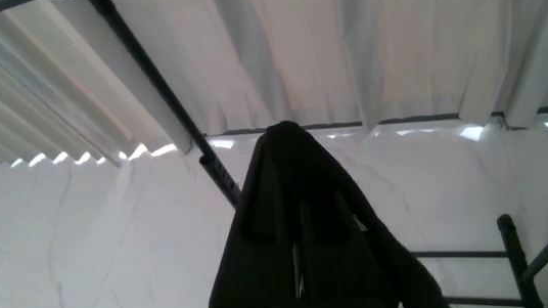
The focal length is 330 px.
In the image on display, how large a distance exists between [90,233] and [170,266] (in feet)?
1.729

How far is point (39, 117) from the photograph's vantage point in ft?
5.414

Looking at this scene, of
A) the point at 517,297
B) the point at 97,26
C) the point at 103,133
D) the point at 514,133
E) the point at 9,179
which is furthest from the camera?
the point at 9,179

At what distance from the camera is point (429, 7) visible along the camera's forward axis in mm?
1105

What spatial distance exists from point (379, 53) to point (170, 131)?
101.1 centimetres

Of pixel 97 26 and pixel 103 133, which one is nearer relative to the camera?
pixel 97 26

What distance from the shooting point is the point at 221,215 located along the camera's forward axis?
4.797 feet

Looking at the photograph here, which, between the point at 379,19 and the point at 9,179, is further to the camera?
the point at 9,179

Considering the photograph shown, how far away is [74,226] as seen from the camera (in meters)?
1.649

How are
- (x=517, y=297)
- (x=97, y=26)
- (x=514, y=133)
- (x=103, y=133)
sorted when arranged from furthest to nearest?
(x=103, y=133), (x=514, y=133), (x=97, y=26), (x=517, y=297)

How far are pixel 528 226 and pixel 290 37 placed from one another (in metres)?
1.029

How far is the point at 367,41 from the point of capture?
3.988ft

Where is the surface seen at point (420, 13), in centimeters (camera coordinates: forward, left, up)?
(112.7, -49.0, 47.0)

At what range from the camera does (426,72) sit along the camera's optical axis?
51.37 inches

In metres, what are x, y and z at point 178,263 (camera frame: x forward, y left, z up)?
(1.378, 0.403, -0.461)

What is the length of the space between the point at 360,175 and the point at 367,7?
25.33 inches

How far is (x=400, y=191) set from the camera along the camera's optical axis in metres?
1.316

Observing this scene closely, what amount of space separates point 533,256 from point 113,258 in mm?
1588

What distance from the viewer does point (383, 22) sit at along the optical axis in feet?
3.816

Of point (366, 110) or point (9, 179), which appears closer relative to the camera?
point (366, 110)

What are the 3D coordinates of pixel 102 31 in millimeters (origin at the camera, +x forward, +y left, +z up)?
(1196, 645, 462)

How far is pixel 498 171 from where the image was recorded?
4.138 feet

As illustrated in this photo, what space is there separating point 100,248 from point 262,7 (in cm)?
129.3
